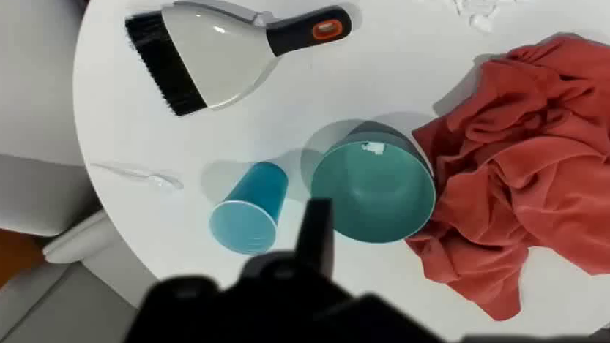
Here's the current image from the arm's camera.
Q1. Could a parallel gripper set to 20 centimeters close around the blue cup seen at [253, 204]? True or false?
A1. true

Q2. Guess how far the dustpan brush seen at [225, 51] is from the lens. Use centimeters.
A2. about 67.3 centimeters

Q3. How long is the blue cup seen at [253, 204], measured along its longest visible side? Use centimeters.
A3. about 12.9 centimeters

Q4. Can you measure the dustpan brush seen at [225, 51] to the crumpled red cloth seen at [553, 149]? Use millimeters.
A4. about 418 millimeters

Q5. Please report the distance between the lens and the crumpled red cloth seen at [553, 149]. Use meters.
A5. about 0.629 meters

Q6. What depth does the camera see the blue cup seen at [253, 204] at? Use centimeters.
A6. about 69.9 centimeters

